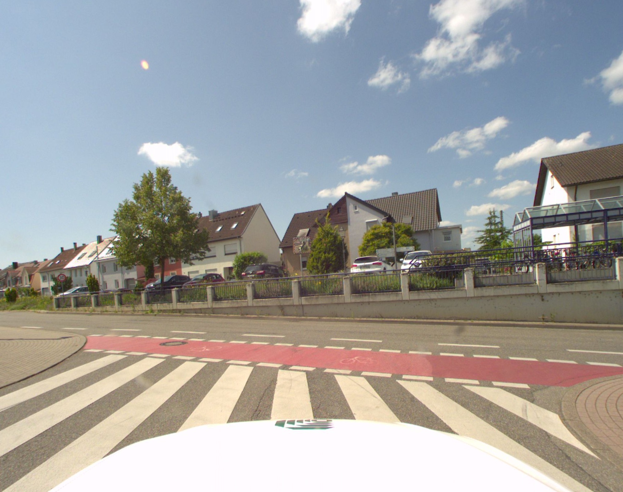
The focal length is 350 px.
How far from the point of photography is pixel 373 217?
119 feet

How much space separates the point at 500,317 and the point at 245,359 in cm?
1146

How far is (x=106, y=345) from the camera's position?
893 centimetres

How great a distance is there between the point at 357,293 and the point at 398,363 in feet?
29.6

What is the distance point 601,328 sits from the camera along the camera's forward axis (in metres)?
12.8

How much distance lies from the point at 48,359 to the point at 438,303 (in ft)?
44.4

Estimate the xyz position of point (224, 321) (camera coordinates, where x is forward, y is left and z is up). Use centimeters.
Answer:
(1522, 392, -336)

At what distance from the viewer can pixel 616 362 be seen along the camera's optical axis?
7093 millimetres

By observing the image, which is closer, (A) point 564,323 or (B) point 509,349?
(B) point 509,349

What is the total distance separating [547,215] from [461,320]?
6.59 m

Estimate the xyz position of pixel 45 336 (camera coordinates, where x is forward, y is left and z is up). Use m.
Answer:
(11.16, 8.94, -3.00)

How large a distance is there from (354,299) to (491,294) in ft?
18.1

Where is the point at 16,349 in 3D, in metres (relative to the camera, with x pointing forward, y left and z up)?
(8.67, 7.78, -2.67)

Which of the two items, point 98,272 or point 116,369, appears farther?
point 98,272

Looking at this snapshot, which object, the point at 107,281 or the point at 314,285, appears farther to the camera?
the point at 107,281

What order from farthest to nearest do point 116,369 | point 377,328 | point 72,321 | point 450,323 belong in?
point 72,321
point 450,323
point 377,328
point 116,369

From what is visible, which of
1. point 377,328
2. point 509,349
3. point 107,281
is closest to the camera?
point 509,349

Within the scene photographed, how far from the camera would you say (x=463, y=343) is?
30.7 ft

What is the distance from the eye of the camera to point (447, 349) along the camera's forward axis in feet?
27.7

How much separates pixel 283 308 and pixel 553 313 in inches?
446

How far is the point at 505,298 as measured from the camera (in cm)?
1422

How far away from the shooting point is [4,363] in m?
6.87

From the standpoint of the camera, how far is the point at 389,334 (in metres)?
11.0
